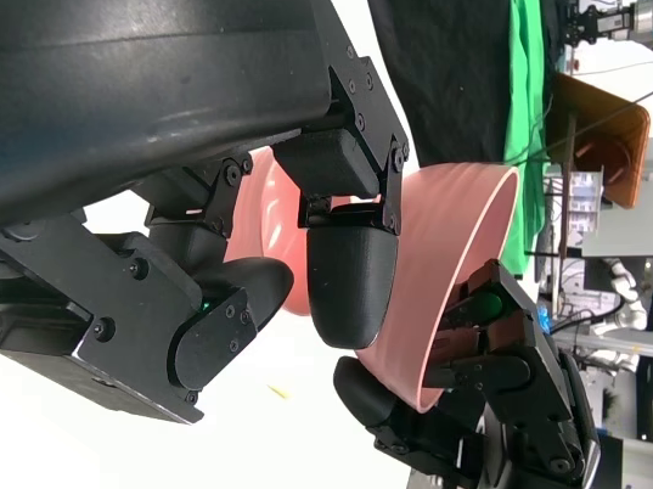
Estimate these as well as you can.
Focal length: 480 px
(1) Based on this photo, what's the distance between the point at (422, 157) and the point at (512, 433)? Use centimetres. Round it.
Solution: That's roughly 85 centimetres.
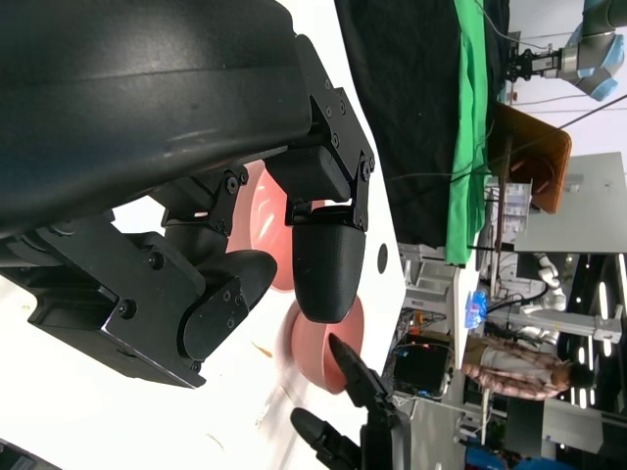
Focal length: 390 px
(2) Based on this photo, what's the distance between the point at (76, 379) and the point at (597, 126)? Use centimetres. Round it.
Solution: That's roughly 224 centimetres.
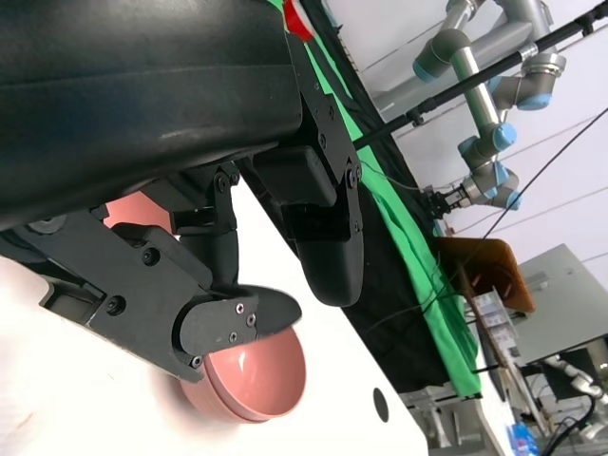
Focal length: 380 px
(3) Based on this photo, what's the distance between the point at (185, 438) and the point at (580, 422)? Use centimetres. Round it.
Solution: That's roughly 247 centimetres.
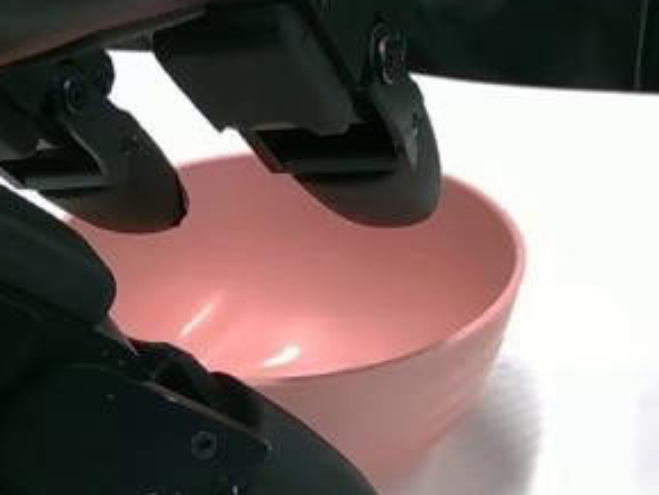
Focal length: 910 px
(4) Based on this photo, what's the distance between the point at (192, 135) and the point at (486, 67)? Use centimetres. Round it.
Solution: That's roughly 45 centimetres.
